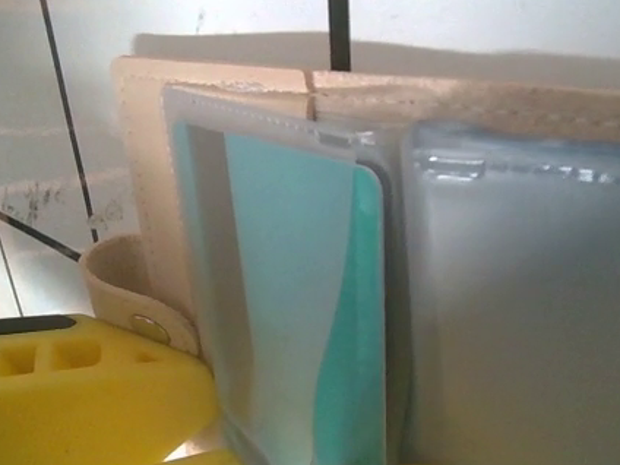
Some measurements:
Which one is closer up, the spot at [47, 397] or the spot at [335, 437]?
the spot at [335, 437]
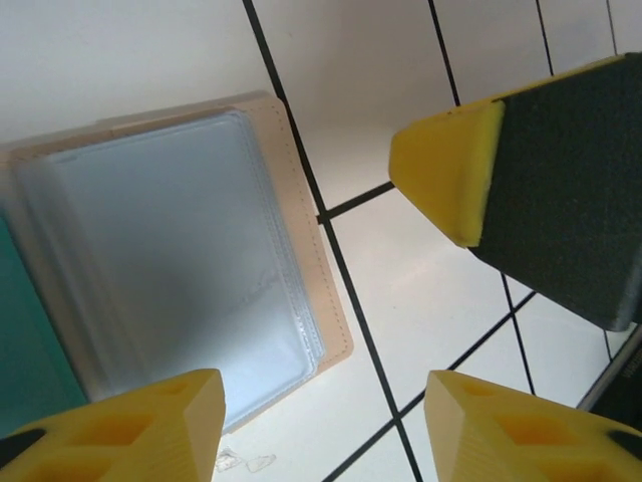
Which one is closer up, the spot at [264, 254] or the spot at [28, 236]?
the spot at [28, 236]
